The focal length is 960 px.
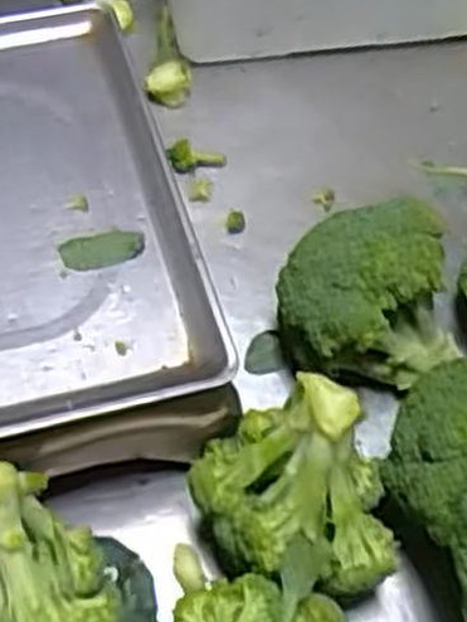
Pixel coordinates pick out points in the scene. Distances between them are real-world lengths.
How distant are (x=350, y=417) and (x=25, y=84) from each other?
340 millimetres

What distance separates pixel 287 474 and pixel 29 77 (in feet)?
1.122

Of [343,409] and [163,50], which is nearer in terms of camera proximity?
[343,409]

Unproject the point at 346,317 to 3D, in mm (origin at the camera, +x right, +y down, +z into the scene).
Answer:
(71, 3, 623)

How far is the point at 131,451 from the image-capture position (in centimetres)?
61.0

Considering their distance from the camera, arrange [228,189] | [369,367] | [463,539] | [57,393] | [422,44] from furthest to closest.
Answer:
[422,44] → [228,189] → [369,367] → [57,393] → [463,539]

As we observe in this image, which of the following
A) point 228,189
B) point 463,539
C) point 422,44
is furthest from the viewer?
point 422,44

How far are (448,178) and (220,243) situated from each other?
0.663ft

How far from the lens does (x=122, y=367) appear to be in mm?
578

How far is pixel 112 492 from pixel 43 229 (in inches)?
7.07

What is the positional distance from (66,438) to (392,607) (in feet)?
0.739

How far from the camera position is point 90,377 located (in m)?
0.574

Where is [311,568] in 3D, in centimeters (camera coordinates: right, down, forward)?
(4.0, 13.6, 54.1)

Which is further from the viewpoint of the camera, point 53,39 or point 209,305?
point 53,39

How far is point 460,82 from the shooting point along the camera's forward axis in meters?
0.859

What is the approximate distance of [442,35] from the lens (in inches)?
34.17

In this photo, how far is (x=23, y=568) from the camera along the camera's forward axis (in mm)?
513

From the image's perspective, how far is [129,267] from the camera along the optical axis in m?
0.611

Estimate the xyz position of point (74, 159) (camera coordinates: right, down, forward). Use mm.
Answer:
(-110, -105, 653)

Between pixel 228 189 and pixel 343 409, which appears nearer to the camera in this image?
pixel 343 409

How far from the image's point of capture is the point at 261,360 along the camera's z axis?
0.696 metres

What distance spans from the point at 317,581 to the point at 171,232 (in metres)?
0.225

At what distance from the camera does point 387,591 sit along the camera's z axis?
62.9cm
